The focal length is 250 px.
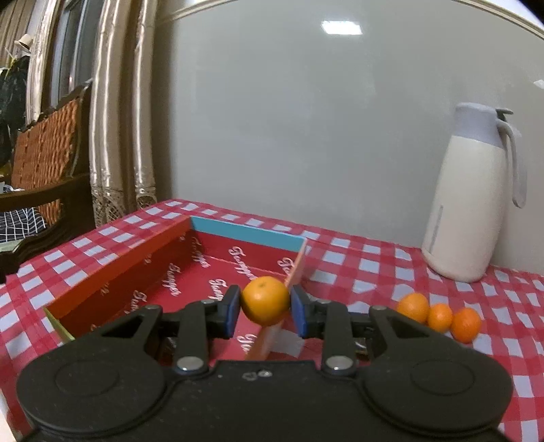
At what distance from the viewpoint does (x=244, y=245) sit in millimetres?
327

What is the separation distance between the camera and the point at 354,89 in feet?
1.309

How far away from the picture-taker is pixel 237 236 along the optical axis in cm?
32.7

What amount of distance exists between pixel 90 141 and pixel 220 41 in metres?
0.426

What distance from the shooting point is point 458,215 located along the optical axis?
0.911ft

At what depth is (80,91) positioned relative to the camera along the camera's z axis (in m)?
0.619

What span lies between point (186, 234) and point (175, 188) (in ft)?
1.262

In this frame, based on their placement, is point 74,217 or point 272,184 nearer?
point 272,184

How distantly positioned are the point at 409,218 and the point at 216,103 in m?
0.489

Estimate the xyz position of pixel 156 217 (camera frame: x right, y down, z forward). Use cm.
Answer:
(-22.3, -2.8, 48.5)

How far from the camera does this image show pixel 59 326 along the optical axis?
0.425 feet

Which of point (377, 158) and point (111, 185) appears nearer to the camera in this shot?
point (377, 158)

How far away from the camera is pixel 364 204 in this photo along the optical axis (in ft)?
1.524

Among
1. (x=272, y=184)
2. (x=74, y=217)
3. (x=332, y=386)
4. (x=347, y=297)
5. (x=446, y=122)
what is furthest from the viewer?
(x=74, y=217)

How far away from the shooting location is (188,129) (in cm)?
59.1

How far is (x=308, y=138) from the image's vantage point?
18.62 inches

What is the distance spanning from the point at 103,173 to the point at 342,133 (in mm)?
584

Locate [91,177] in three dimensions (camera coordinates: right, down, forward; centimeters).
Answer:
(-47.9, -14.9, 56.7)

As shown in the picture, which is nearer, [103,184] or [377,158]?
[377,158]

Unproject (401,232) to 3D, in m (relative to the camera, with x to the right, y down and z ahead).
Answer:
(0.265, 0.002, 0.446)

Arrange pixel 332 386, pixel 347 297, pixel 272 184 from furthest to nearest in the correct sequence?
pixel 272 184
pixel 347 297
pixel 332 386

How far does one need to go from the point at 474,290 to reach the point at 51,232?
1.045 meters

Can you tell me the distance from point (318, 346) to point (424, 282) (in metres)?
0.194
